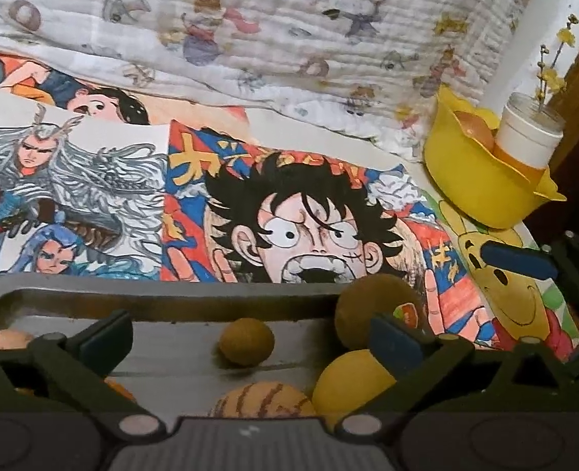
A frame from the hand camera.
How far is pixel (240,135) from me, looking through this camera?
About 368 millimetres from the camera.

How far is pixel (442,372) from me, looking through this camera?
About 80 millimetres from the camera.

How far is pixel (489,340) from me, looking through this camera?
About 271 millimetres from the camera.

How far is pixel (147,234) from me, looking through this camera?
About 239 millimetres from the camera.

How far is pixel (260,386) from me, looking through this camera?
About 162 millimetres from the camera.

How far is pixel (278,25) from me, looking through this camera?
About 339 millimetres from the camera.

